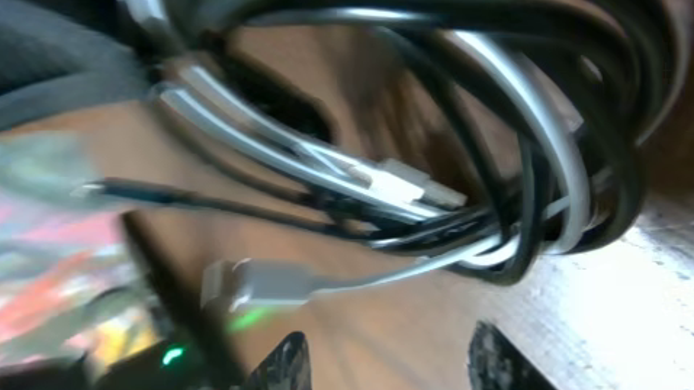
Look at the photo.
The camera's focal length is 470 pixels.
Operator: Work out how far the point at (x=157, y=5) is from the camera's viewpoint.
Robot: 8.5 centimetres
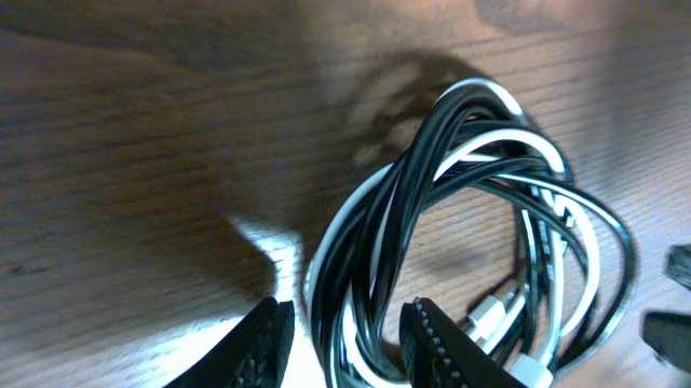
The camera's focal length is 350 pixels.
Operator: Work out how far the point at (x=94, y=122) is from the camera's viewpoint.
Robot: 6.9 centimetres
